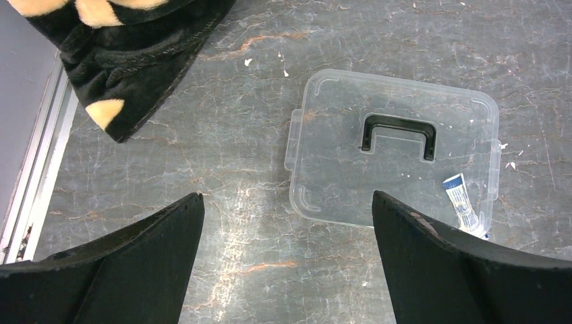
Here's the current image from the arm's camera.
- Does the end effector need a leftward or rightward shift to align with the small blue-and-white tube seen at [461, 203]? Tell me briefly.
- Right for the small blue-and-white tube seen at [461, 203].
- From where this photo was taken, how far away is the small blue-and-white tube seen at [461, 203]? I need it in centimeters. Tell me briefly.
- 32.3 cm from the camera.
